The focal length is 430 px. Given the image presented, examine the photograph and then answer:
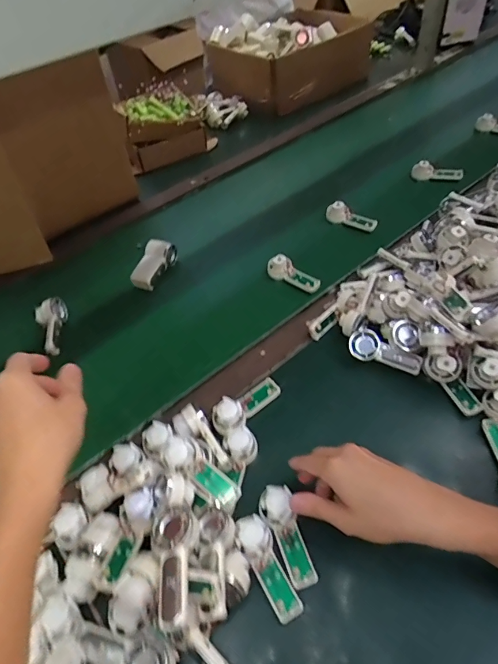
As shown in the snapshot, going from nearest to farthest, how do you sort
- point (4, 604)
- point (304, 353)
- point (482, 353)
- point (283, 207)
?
point (4, 604) < point (482, 353) < point (304, 353) < point (283, 207)

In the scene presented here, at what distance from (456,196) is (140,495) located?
0.614m

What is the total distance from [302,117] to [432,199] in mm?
407

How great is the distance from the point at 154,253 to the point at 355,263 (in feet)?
1.205

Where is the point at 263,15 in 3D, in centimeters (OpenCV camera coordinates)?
(3.7, -80.6, 109.9)

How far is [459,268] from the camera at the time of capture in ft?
1.809

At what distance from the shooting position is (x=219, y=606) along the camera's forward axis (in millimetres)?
364

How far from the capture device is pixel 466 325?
0.500 metres

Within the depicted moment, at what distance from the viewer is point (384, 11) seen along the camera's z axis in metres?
1.378

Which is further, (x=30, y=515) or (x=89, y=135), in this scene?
(x=89, y=135)

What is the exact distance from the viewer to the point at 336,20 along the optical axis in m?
1.170

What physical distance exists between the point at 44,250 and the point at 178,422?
1.389ft

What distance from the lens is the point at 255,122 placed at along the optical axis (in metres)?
1.095

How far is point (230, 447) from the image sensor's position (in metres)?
0.482

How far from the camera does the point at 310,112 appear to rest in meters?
1.134

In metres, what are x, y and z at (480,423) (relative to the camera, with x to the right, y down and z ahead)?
(0.270, 0.106, 0.502)

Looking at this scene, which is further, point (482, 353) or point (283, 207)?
point (283, 207)

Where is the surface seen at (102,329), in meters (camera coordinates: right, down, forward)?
(-0.247, -0.003, 0.727)

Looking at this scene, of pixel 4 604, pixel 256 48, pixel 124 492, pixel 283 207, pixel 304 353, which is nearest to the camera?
pixel 4 604

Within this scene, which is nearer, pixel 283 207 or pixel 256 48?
pixel 283 207

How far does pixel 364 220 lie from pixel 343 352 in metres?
0.295

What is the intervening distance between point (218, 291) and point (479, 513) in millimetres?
713

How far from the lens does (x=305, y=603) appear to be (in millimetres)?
405
